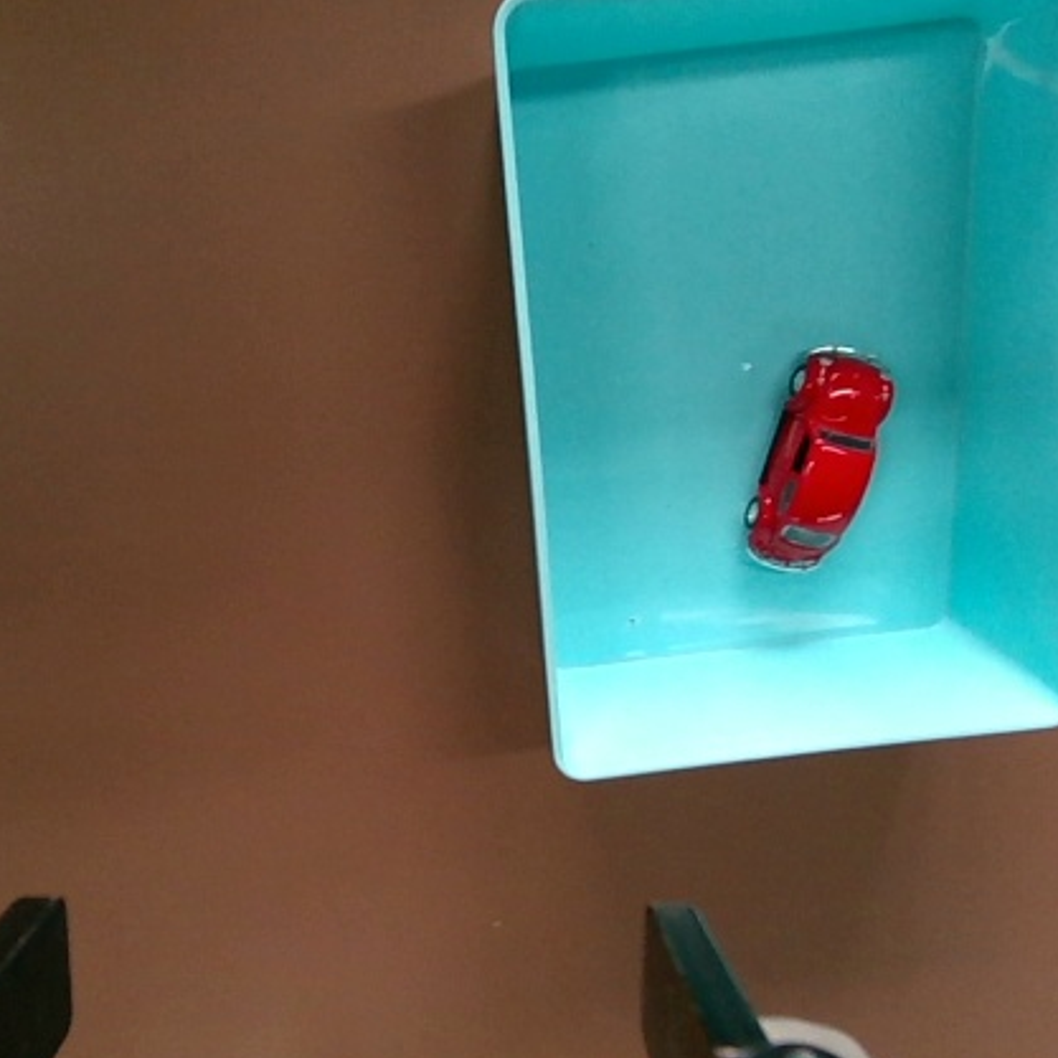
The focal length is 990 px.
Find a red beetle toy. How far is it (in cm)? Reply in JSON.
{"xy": [820, 460], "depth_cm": 46.2}
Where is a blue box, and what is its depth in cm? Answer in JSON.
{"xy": [754, 704], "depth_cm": 47.9}
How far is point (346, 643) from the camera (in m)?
0.531
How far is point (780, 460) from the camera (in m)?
0.484
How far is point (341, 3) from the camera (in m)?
0.435
